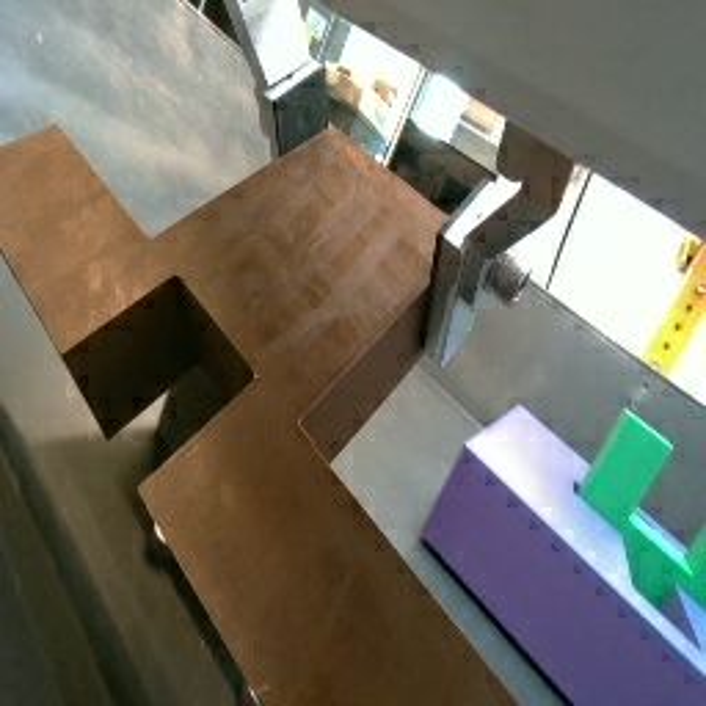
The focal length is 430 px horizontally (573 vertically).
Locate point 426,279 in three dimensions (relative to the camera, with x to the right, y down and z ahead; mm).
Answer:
(22, -15, 117)

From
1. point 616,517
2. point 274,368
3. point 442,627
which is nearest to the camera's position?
point 442,627

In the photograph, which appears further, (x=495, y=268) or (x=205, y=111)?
(x=205, y=111)

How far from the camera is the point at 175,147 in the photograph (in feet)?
1.172

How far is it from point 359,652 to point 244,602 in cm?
2.2

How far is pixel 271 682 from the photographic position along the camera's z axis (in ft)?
0.243

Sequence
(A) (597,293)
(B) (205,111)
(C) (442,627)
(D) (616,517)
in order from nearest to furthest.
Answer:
(C) (442,627), (D) (616,517), (B) (205,111), (A) (597,293)

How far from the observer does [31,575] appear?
0.121 metres

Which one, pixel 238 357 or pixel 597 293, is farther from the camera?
pixel 597 293

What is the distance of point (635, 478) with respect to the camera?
28.6 cm

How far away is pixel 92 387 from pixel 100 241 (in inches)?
1.17

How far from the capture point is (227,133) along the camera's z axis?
0.418m

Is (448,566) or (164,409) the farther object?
(448,566)

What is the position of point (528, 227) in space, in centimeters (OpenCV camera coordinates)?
(4.1, -2.1, 9.6)

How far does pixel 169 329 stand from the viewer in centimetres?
11.6

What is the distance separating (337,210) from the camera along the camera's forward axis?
12.7 centimetres

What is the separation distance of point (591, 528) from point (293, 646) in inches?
9.72

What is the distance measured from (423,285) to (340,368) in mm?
31

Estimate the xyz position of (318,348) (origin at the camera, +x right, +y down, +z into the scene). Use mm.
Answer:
(-7, -1, 105)

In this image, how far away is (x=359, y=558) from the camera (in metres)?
0.083

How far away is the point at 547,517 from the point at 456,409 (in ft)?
0.976

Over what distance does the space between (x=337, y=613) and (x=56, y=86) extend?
12.70 inches

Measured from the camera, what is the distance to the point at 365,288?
0.115 meters
